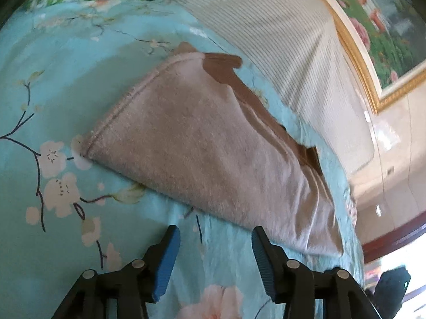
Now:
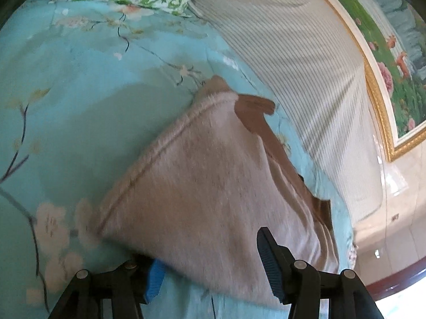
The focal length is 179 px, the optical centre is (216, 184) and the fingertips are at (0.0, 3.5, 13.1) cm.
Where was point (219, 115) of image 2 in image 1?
[186, 68]
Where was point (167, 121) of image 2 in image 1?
[141, 77]
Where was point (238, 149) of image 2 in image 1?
[206, 91]
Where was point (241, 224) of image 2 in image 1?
[214, 146]
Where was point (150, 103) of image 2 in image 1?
[126, 68]
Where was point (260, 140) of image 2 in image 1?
[229, 88]
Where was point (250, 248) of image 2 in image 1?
[227, 168]
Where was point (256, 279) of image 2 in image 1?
[236, 196]
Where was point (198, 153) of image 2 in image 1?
[169, 93]
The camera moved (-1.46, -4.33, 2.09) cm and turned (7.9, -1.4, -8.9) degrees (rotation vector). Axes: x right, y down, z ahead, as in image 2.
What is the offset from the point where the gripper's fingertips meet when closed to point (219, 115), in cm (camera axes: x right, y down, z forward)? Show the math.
In image 1: (186, 68)
Lens distortion: too large to triangulate
Estimated depth: about 17.6 cm
Right of the camera: about 0.4 cm
Down from the camera: about -7.2 cm
From the fingertips = (right, down, depth) - fingertips = (0.4, -7.2, 17.6) - (0.0, 3.5, 13.1) = (0.4, -10.7, 4.5) cm
Is that point where the fingertips would close? no
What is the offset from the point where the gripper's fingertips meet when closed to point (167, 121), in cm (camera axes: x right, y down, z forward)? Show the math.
In image 1: (141, 77)
Lens distortion: too large to triangulate
Estimated depth: about 14.9 cm
Right of the camera: about -4.4 cm
Down from the camera: about -5.7 cm
From the fingertips = (right, down, depth) - fingertips = (-4.4, -5.7, 14.9) - (0.0, 3.5, 13.1) = (-4.4, -9.2, 1.8) cm
Is that point where the fingertips would close? no
